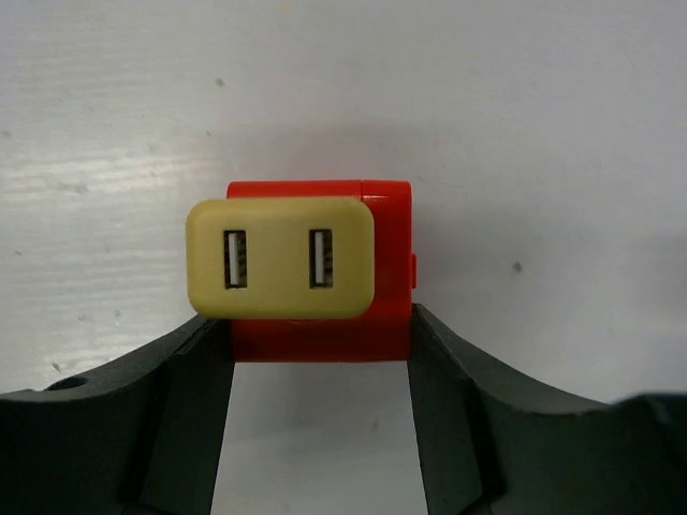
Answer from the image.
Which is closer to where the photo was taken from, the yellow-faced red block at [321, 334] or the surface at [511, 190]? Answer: It looks like the yellow-faced red block at [321, 334] is nearer.
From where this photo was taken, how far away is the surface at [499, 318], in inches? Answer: The camera is 8.8 inches from the surface at [499, 318].
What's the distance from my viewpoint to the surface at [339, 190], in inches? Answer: Somewhere near 5.1 inches.
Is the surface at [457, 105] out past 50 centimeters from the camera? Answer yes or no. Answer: no
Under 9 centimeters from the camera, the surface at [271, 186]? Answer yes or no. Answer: no
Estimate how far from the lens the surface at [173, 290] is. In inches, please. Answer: Its depth is about 7.4 inches.
